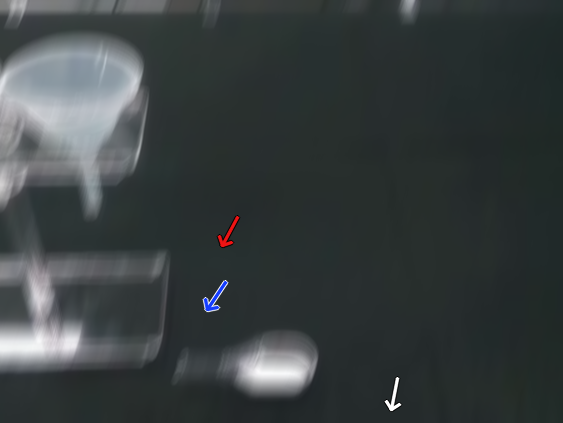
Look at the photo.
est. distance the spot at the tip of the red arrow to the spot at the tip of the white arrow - 21.4cm.
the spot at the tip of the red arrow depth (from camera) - 69.7cm.
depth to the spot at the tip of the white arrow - 57.7cm.
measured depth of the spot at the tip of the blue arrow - 64.1cm.
